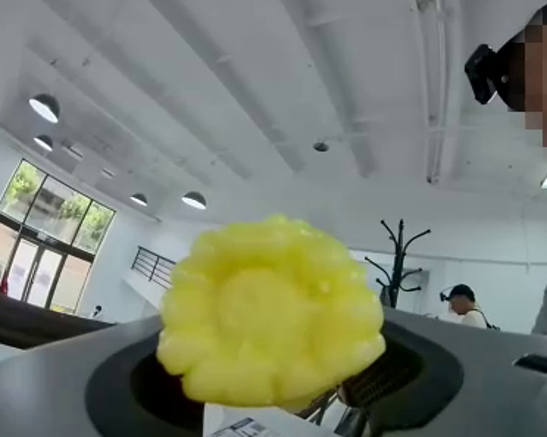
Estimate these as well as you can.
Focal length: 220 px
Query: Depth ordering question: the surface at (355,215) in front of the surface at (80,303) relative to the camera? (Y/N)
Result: Y
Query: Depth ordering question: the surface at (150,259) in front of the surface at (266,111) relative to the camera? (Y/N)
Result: N
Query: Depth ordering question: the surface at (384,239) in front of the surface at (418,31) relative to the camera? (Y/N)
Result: N
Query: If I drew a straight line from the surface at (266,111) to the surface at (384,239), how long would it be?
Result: Roughly 2.62 m.
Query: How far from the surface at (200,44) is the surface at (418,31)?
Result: Close to 2.29 m.
